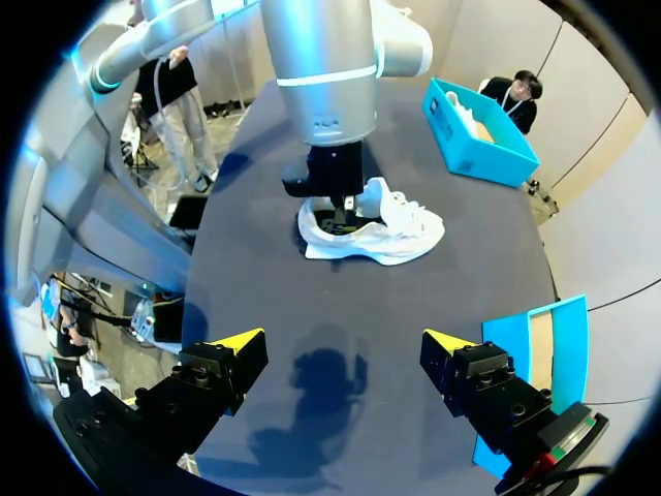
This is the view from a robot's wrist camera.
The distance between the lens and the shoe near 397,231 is 14.1 inches.
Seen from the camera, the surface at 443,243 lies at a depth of 17.9 inches.
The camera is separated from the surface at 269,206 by 18.2 inches.
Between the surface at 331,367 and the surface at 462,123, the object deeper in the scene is the surface at 462,123.
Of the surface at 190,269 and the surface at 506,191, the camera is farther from the surface at 506,191.
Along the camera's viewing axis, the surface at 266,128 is 22.3 inches out.
